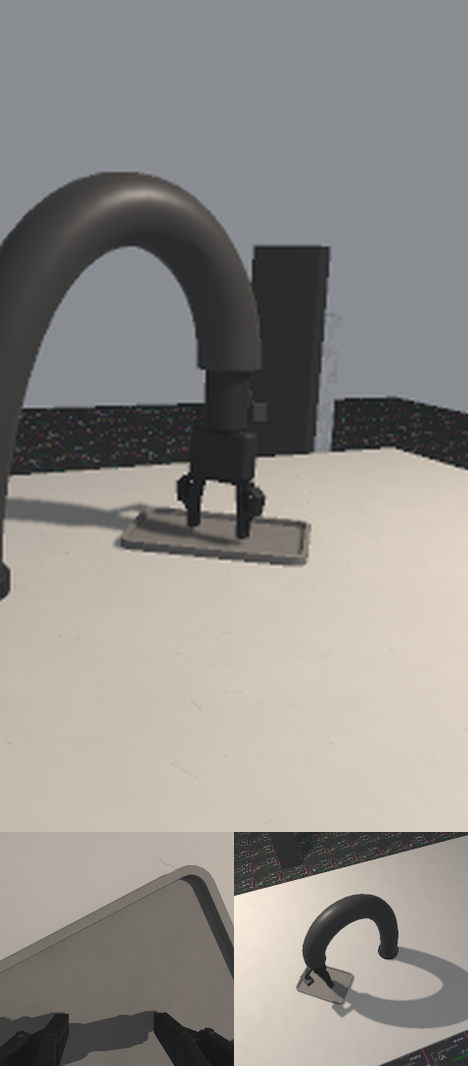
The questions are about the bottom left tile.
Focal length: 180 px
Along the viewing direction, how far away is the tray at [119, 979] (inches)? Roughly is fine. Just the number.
5
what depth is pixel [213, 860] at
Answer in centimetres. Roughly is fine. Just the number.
13
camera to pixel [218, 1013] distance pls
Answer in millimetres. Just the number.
143
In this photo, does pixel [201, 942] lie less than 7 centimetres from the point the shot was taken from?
nope
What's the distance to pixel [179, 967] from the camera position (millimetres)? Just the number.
135
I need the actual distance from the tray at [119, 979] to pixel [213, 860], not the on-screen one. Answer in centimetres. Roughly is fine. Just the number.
11
